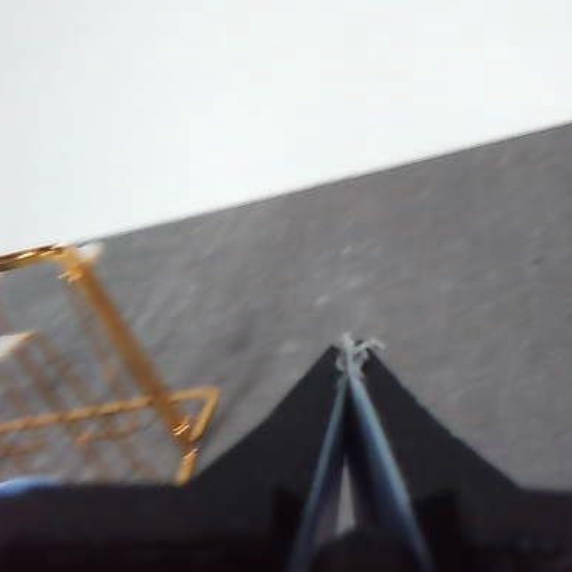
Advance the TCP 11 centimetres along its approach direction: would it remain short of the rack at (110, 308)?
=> Yes
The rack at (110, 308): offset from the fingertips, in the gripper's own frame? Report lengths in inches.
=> 5.9 inches to the left, 4.6 inches down and 10.1 inches forward
